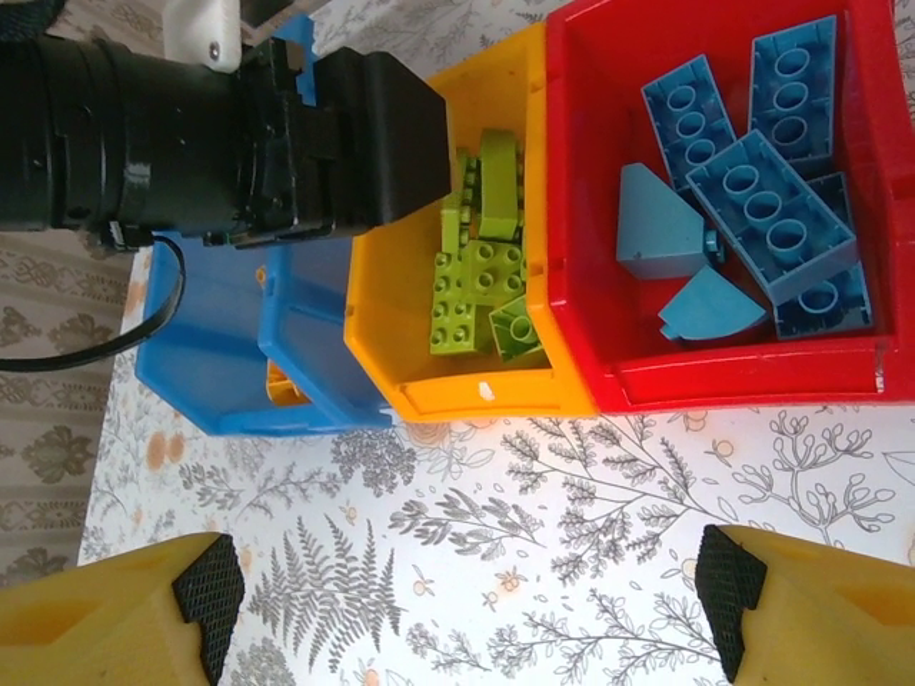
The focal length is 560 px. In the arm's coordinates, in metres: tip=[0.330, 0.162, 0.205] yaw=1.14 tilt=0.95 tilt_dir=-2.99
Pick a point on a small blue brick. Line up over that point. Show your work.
Small blue brick: pixel (694, 129)
Spot straight below the gripper: (738, 528)
Gap right in the image ≈ 0.015 m, ignoring height (the point only appears left of the landing spot because of the viewpoint)
Gap up in the image ≈ 0.178 m
Image right, in the arm's axes = (cos(yaw), sin(yaw)) = (cos(1.14), sin(1.14)) = (0.418, 0.909)
Image up, in the arm's axes = (-sin(yaw), cos(yaw)) = (-0.909, 0.418)
Move = gap right × image right + gap up × image up = 0.015 × (0.418, 0.909) + 0.178 × (-0.909, 0.418) = (-0.156, 0.088) m
Goal = tip + move = (0.330, 0.162) + (-0.156, 0.088) = (0.174, 0.250) m
Distance to move = √((-0.156)² + 0.088²) = 0.179 m
Lined up before the move (within 0.02 m)? 0.179 ≥ 0.02, so no
